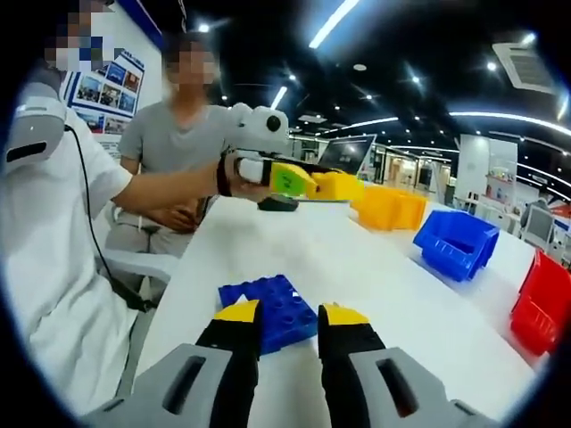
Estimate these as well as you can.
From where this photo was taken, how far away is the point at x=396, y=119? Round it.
153 inches
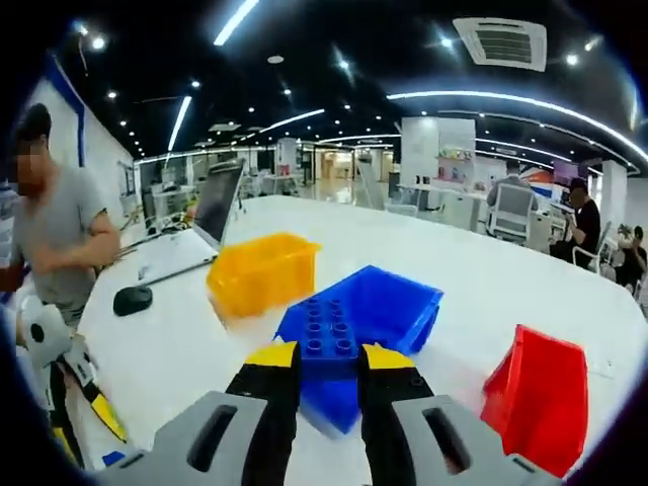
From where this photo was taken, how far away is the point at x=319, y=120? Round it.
183 inches
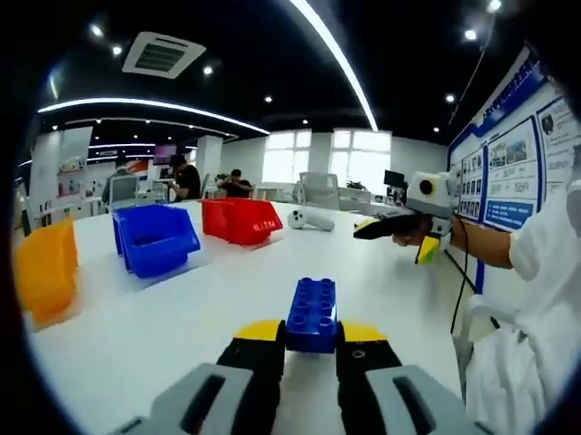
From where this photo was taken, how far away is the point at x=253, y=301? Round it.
8 inches
